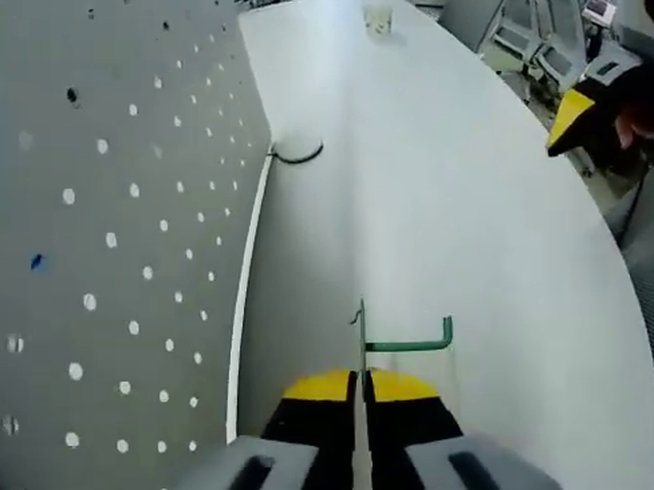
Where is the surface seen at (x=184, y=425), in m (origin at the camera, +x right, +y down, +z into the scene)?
(-0.076, 0.092, 0.110)

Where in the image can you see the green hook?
[397, 342]

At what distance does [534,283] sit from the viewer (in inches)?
6.91

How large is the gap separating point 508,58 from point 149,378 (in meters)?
3.303

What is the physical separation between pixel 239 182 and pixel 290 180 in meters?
0.069

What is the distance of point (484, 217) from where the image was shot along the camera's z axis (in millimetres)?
216

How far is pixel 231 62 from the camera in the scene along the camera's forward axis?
188 millimetres

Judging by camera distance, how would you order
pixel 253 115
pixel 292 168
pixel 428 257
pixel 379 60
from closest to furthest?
pixel 428 257 → pixel 253 115 → pixel 292 168 → pixel 379 60

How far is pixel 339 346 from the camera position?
181mm

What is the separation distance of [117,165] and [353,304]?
166mm

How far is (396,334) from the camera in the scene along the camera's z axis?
0.179 metres

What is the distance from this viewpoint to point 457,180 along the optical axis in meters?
0.242

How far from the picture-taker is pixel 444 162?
257mm

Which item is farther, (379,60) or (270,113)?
(379,60)

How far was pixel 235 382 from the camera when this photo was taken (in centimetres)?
17.3

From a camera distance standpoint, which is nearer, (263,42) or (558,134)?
(558,134)

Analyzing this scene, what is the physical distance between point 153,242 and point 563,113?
223 millimetres

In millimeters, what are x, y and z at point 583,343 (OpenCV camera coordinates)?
(192, 78, 139)
